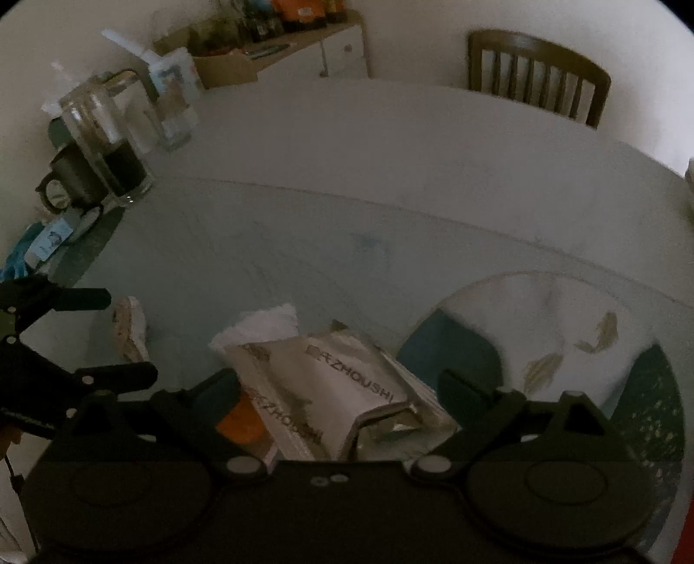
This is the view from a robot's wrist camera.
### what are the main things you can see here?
table, shiny packet, white tissue, glass, mug, chair, cabinet

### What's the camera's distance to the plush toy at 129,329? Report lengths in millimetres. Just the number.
192

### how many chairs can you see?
there's just one chair in view.

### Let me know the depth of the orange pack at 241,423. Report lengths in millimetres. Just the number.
154

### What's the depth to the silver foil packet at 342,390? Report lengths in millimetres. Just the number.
134

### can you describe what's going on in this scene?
a black gripper is over a big grey table, with a shiny packet marked zhoushi and something crumpled and white close by. a glass with dark contents and a dark mug sit off to the left. a wooden chair and a cluttered cabinet are in the background.

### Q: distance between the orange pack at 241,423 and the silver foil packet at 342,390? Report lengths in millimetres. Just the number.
62

